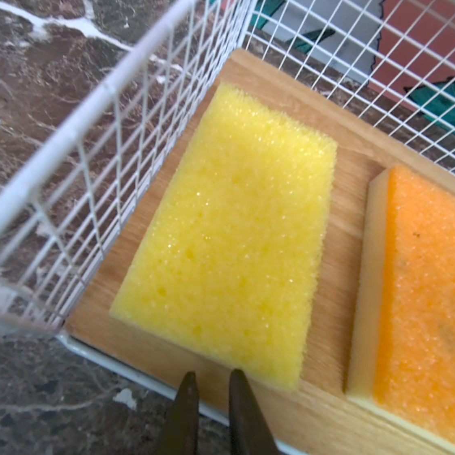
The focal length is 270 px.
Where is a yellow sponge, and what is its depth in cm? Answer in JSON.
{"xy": [217, 288], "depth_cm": 10.7}
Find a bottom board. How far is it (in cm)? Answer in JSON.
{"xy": [315, 420], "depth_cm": 10.8}
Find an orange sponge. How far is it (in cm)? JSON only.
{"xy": [434, 366], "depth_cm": 11.0}
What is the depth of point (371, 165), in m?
0.18
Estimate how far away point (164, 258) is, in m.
0.11
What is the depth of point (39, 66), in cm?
15.5
